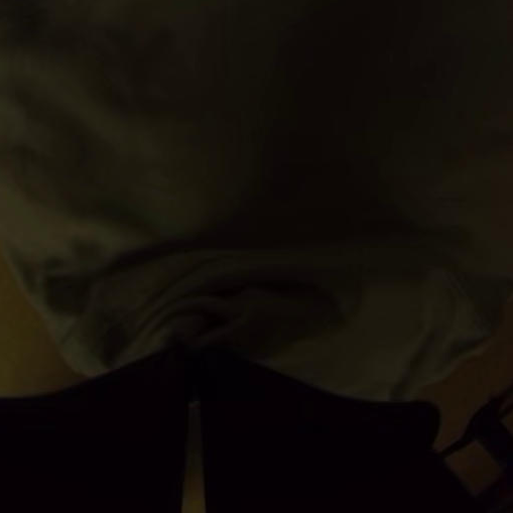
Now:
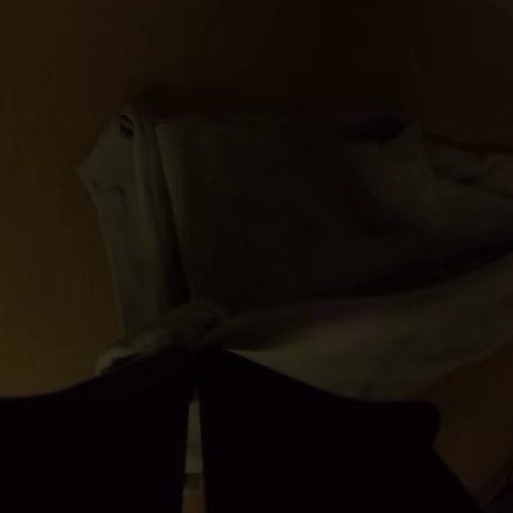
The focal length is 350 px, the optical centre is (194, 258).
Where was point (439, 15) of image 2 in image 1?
out of view
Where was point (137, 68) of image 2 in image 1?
out of view
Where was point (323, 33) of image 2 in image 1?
out of view
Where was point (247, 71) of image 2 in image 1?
out of view
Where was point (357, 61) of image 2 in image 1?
out of view
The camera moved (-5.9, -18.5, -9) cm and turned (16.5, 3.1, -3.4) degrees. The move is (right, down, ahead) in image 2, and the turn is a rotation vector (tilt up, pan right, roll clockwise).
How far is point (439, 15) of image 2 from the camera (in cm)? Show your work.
Same point in image 1: out of view, so can't triangulate
Depth ~ 23.7 cm
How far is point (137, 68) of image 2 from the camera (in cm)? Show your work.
Same point in image 1: out of view, so can't triangulate
Depth ~ 19.4 cm
